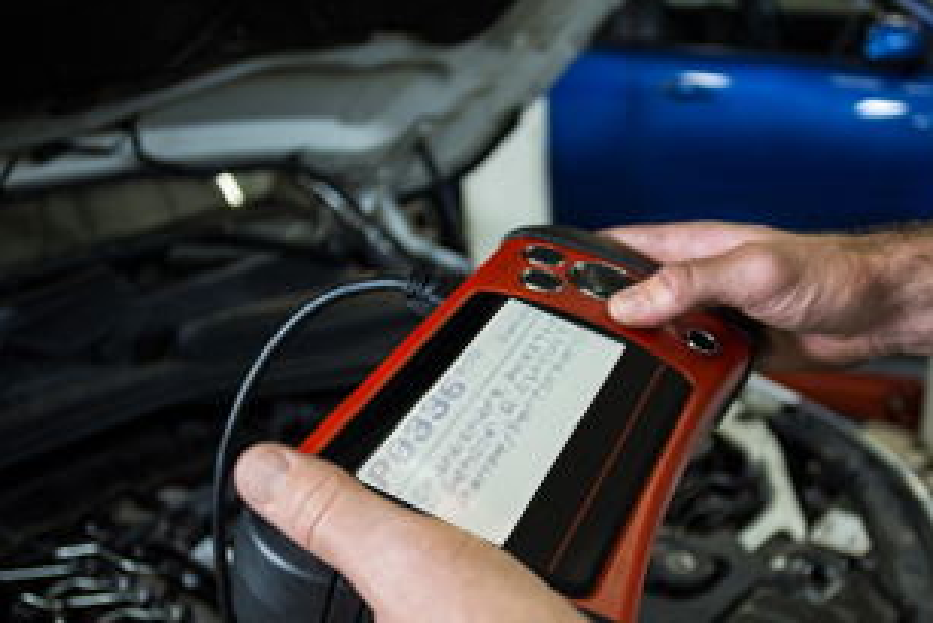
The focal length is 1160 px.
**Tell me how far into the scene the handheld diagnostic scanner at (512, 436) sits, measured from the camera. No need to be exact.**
It's roughly 39 cm from the lens.

